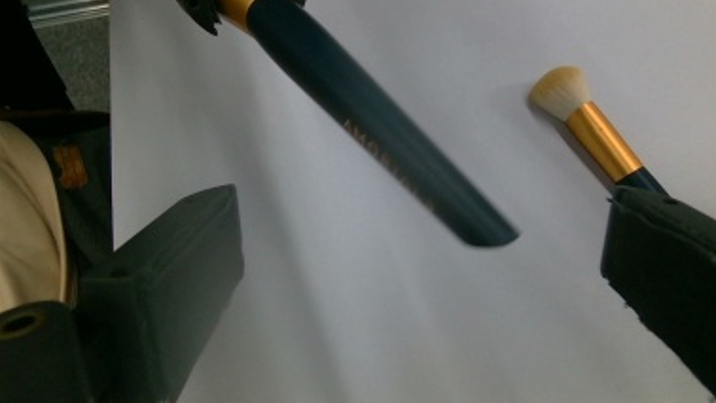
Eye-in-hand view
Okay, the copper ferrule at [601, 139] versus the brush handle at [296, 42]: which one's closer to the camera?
The brush handle
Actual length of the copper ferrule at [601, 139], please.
4.4 cm
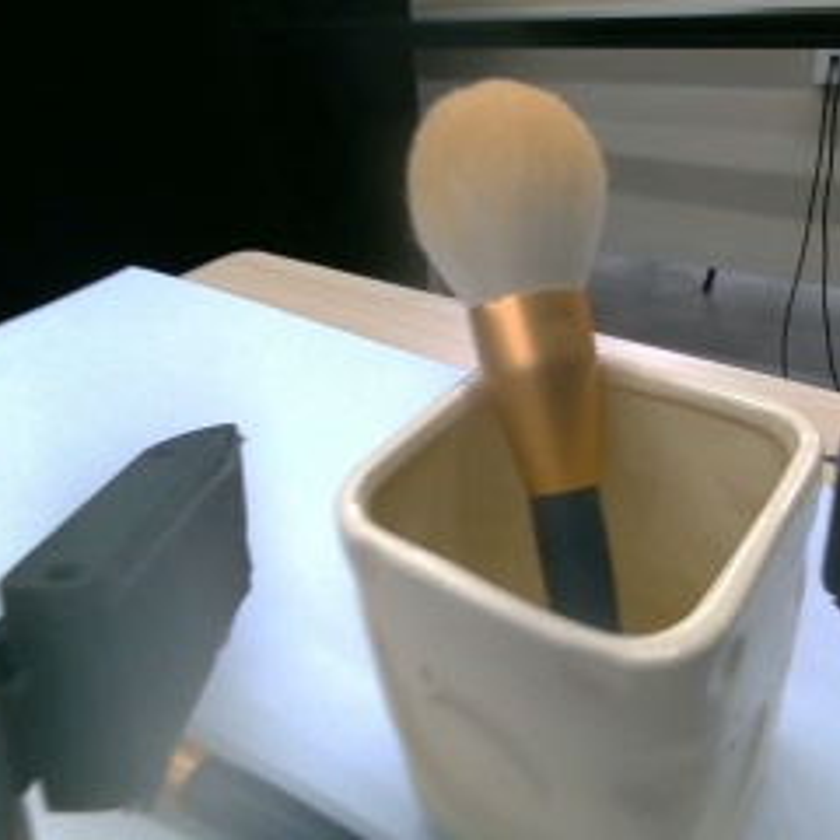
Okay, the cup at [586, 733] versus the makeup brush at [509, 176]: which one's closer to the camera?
The cup
